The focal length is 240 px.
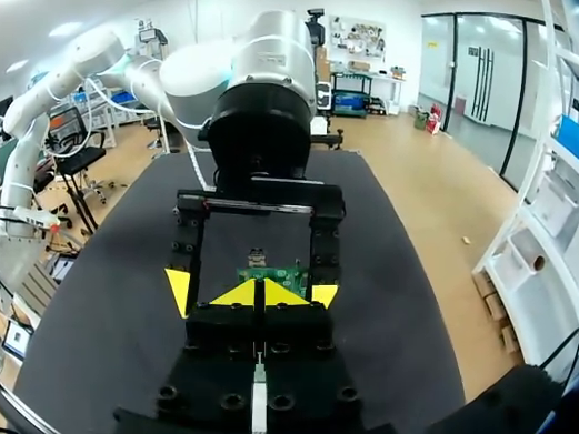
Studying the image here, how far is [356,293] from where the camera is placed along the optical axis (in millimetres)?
334

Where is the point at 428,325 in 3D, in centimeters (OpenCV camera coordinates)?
(20.9, 16.5, 27.8)

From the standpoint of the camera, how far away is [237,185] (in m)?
0.179

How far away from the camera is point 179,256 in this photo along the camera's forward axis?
15.9 centimetres

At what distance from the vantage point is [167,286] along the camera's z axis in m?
0.328

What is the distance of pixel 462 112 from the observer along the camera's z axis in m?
2.801

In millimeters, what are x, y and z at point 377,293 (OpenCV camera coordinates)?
(136, 120, 332)

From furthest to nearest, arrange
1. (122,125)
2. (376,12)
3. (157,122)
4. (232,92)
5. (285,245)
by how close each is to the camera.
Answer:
(122,125)
(376,12)
(157,122)
(285,245)
(232,92)

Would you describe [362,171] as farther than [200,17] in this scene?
No

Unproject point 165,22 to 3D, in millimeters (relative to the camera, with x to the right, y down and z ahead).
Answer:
(-1995, -3190, 2444)

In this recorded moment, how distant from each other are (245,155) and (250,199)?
0.038 metres

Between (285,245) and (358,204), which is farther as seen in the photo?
(358,204)

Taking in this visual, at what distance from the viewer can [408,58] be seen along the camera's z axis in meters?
3.080

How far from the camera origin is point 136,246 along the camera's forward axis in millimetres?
386

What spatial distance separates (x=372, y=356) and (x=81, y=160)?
7.284 feet

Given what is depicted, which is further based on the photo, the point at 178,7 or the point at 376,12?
the point at 376,12

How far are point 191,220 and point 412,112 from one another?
4.797 metres

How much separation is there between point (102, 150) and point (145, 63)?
185.1 cm

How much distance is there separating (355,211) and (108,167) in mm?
3021

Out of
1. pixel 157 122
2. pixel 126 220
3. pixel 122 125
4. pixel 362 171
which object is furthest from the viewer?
pixel 122 125

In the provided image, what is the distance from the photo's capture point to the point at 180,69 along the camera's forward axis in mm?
231

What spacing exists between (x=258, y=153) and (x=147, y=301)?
30.5cm

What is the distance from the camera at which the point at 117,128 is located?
349.9cm
